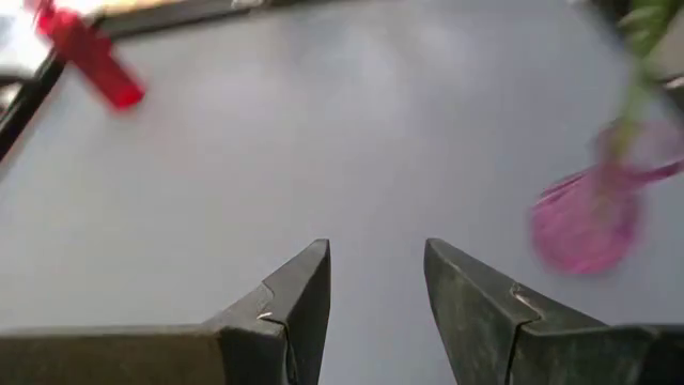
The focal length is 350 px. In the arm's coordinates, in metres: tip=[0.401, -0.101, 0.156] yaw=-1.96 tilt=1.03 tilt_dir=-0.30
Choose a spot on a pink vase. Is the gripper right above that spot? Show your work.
Pink vase: at (588, 210)
Where the gripper would land: (396, 368)
Gap right in the picture: about 0.116 m
Gap up in the picture: about 0.060 m
Picture right, in the arm's axes = (cos(yaw), sin(yaw)) = (cos(-1.96), sin(-1.96)) = (-0.379, -0.925)
Picture up, in the arm's axes = (-sin(yaw), cos(yaw)) = (0.925, -0.379)
Move = gap right * picture right + gap up * picture up = 0.116 * (-0.379, -0.925) + 0.060 * (0.925, -0.379) = (0.012, -0.130) m
Target = tip + move = (0.401, -0.101) + (0.012, -0.130) = (0.413, -0.231) m
Distance to move = sqrt(0.012^2 + (-0.130)^2) = 0.131 m
Lined up (within 0.02 m)? 0.131 >= 0.02, so no
